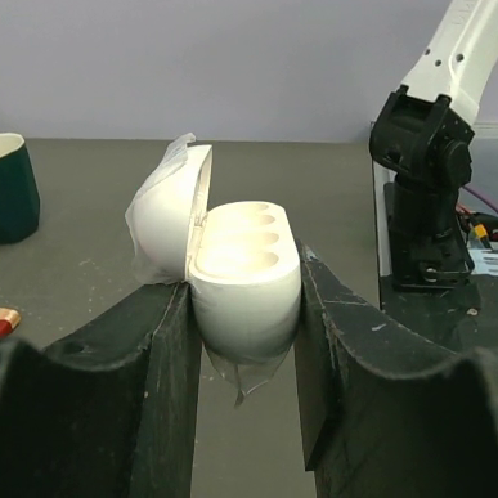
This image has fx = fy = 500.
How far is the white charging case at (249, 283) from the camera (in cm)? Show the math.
True size: about 4.5 cm
Endpoints: (173, 173), (291, 344)
Size in pixels = sqrt((291 - 173)^2 + (344 - 173)^2) = 208 px
Depth = focal length * true size / size in pixels = 500 * 4.5 / 208 = 10.8 cm
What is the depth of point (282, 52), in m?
0.782
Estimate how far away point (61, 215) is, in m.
0.641
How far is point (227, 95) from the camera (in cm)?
83.3
